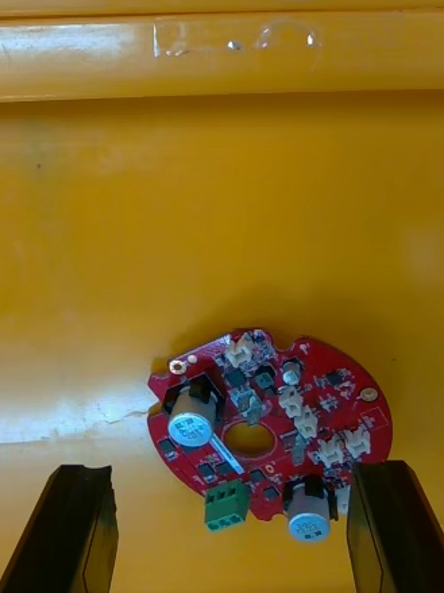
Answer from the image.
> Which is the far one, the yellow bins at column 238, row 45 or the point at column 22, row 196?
The more distant is the point at column 22, row 196.
